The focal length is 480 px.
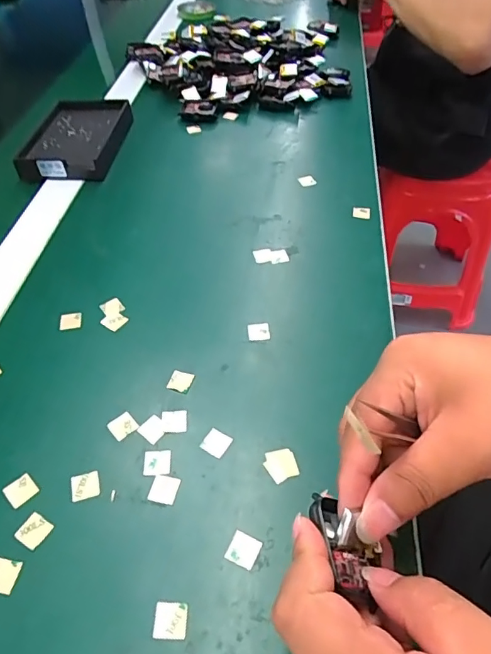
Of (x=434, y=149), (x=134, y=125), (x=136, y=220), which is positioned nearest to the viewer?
(x=136, y=220)

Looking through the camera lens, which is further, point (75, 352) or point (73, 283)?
point (73, 283)

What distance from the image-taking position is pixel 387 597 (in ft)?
0.651

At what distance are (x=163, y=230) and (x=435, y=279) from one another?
1228 mm

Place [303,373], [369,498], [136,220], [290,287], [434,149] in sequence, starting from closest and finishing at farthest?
[369,498] → [303,373] → [290,287] → [136,220] → [434,149]

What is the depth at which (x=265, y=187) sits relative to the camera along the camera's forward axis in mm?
480

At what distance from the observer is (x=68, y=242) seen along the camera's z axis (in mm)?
434

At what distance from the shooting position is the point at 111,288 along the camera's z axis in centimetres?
39.0

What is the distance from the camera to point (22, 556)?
10.12 inches

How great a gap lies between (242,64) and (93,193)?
0.924 feet

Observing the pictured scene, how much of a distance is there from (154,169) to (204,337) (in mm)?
239

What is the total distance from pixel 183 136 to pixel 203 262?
0.738 ft

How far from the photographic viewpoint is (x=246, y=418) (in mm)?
310

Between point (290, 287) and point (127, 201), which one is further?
point (127, 201)

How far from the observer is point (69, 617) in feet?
0.783

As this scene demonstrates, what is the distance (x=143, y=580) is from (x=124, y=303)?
203 millimetres

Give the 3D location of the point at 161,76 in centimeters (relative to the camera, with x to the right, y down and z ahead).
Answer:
(-10.6, -31.6, 60.9)

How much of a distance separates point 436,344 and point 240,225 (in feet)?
0.832

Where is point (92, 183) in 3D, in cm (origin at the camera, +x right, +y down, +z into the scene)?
(-15.6, -14.6, 49.1)

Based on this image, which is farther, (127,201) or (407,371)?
(127,201)

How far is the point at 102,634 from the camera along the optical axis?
234mm

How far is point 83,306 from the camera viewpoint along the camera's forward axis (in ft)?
1.238

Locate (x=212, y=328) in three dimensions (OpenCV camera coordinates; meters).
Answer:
(-0.024, 0.001, 0.359)
